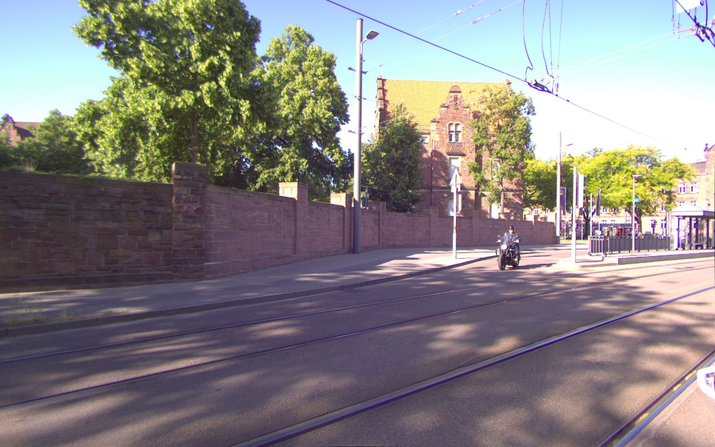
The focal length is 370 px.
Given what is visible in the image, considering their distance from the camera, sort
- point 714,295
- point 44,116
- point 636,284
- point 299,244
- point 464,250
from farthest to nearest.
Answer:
point 44,116 → point 464,250 → point 299,244 → point 636,284 → point 714,295

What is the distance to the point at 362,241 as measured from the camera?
62.6 feet

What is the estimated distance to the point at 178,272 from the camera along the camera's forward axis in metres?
8.80

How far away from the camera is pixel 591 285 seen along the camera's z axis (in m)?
9.80

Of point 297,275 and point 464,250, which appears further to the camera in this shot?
point 464,250

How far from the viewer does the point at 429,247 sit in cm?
2196

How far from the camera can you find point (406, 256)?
50.5ft

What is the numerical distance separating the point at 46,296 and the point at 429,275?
916cm

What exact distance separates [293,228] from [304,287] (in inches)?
188

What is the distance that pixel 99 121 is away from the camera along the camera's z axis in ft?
51.8

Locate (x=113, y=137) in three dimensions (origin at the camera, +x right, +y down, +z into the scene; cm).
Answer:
(-980, -339, 1457)

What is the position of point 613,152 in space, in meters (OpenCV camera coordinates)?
(34.63, -9.71, 50.16)

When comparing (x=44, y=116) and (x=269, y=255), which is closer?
(x=269, y=255)

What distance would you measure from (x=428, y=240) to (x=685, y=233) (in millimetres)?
21313

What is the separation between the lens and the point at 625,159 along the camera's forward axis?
169 ft

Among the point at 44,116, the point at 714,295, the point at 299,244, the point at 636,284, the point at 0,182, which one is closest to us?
the point at 0,182

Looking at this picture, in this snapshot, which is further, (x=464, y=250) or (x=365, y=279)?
(x=464, y=250)

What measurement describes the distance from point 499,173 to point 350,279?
103 ft

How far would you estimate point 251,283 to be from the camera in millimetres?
8500

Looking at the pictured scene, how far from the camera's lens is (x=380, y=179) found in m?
26.0

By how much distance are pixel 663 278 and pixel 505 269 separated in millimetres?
4623

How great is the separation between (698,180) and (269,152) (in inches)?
3554

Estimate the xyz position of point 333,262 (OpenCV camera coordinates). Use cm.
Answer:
(-91, 120, 1265)
